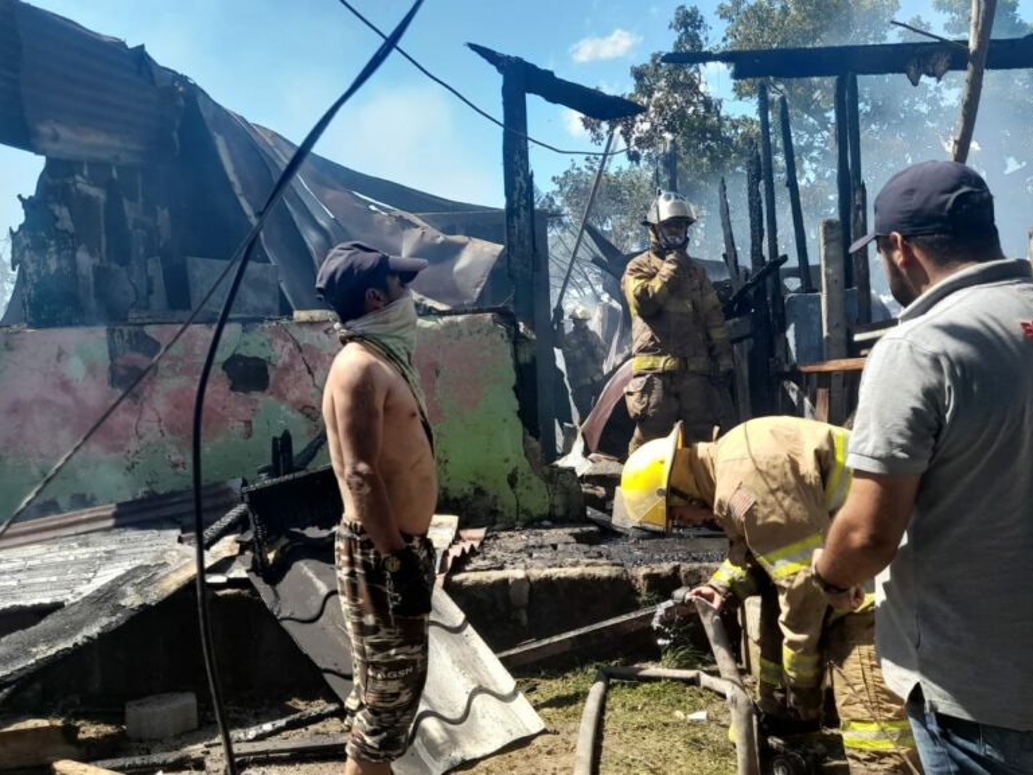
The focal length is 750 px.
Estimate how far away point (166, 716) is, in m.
3.568
